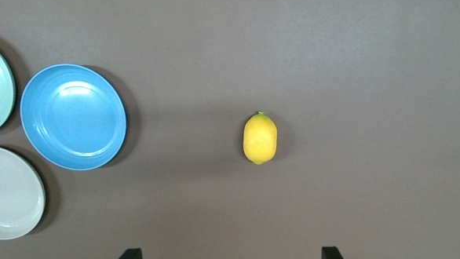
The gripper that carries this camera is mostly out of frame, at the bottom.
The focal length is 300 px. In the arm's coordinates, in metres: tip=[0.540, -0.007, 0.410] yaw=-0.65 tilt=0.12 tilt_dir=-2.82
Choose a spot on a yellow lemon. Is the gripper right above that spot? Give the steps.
Yellow lemon: at (259, 138)
Spot straight below the gripper: (258, 130)
Offset right in the picture: about 0.001 m
Offset up in the picture: about -0.013 m
Picture right, in the arm's axes = (cos(yaw), sin(yaw)) = (cos(-0.65), sin(-0.65)) = (0.796, -0.605)
Picture up, in the arm's axes = (-sin(yaw), cos(yaw)) = (0.605, 0.796)
Move = offset right * picture right + offset up * picture up = 0.001 * (0.796, -0.605) + (-0.013) * (0.605, 0.796) = (-0.007, -0.011) m
Target = tip + move = (0.540, -0.007) + (-0.007, -0.011) = (0.533, -0.018) m
Distance to move = sqrt((-0.007)^2 + (-0.011)^2) = 0.013 m
Lined up (within 0.02 m)? 0.013 < 0.02, so yes
